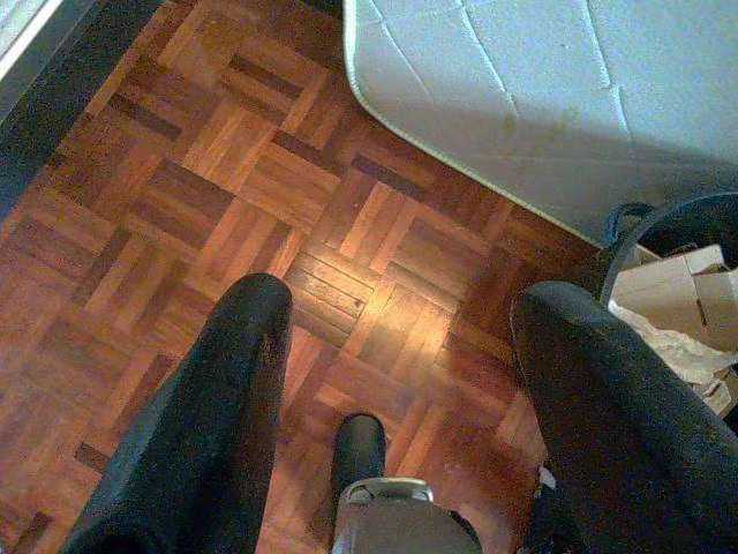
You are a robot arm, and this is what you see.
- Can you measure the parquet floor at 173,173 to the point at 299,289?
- 255 mm.
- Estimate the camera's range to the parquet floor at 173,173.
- 689 mm.
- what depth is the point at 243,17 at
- 731 mm.
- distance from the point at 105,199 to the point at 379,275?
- 415 mm.
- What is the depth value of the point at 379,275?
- 679 mm.
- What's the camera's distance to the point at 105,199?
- 679 mm.
